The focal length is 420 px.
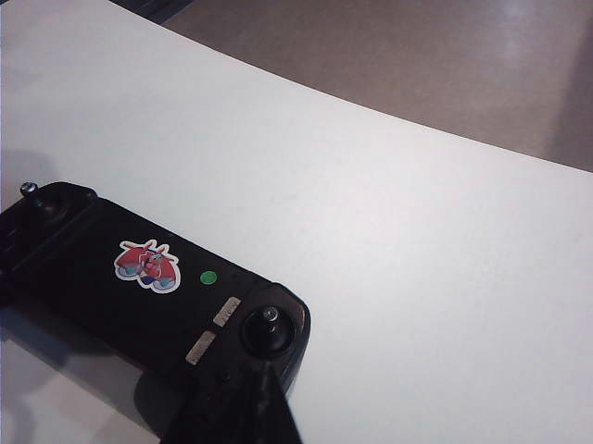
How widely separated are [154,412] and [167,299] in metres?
0.064

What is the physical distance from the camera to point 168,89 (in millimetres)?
403

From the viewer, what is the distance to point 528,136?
144.8cm

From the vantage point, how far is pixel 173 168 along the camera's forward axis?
1.144 ft

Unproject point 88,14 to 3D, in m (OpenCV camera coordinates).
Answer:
(-0.236, -0.229, 0.468)

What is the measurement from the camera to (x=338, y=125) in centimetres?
38.3

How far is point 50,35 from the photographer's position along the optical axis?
0.445 meters

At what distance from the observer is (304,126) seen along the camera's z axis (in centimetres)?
38.1

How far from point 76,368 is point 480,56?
1.838 m

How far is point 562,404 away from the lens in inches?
9.90

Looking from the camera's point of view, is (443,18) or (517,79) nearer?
(517,79)

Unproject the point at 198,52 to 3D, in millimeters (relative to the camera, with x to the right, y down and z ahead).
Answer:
(-106, -174, 435)

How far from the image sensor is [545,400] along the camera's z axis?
0.829 feet

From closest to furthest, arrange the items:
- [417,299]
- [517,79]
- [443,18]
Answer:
[417,299]
[517,79]
[443,18]

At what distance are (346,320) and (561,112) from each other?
160.4 centimetres

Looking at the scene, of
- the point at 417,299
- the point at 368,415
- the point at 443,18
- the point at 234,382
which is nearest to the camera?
the point at 234,382

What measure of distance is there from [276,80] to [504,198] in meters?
0.236

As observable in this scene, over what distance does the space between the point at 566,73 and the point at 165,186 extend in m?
1.831

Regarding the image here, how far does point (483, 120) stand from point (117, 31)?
4.388 ft

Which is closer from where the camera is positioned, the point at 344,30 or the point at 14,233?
the point at 14,233

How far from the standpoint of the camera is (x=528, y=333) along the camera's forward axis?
0.276m

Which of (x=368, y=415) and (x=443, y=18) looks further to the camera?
(x=443, y=18)

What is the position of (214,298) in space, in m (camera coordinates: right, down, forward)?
(-0.053, 0.047, 0.257)
